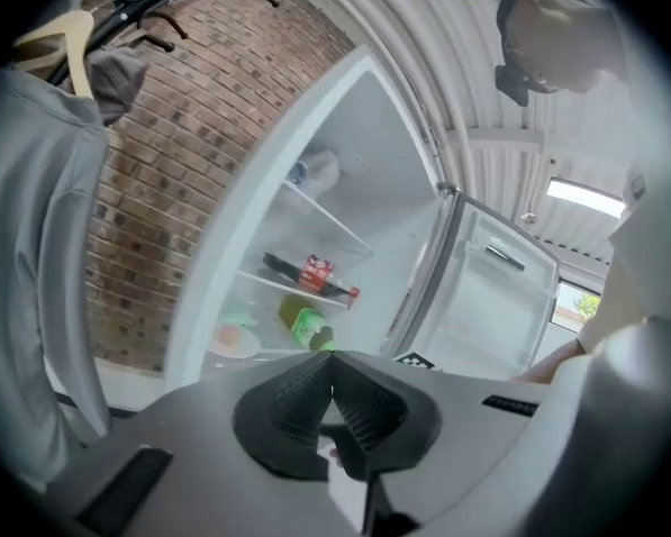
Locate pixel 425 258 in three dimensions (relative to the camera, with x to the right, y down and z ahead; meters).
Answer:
(0.253, -0.027, 0.446)

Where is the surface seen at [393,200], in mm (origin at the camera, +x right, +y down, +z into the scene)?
(209, -242, 564)

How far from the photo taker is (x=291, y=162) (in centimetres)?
16.9

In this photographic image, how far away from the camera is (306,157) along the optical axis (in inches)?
17.05

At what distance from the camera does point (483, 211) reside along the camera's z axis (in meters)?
0.398

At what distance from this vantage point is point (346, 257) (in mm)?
628

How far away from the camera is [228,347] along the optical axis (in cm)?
31.5

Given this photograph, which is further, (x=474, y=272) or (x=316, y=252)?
(x=316, y=252)

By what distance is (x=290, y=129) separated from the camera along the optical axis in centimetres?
15.4

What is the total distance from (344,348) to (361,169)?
56.7cm

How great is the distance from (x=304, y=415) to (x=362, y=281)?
49.1cm

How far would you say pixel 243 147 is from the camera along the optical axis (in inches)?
21.13

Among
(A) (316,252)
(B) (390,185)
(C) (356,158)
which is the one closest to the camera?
(C) (356,158)

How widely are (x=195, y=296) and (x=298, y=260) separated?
361 millimetres

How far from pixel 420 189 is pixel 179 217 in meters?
0.816

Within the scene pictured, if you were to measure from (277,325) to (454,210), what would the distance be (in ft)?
2.292

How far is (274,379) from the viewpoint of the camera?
0.068 metres

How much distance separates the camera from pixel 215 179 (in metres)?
0.509

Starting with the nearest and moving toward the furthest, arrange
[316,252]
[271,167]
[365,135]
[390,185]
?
[271,167] < [365,135] < [390,185] < [316,252]

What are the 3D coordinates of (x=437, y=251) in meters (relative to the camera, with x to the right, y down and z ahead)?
(0.281, -0.048, 0.426)

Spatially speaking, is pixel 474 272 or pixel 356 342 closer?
pixel 474 272

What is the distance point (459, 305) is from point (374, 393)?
443 mm

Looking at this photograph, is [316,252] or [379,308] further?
[316,252]
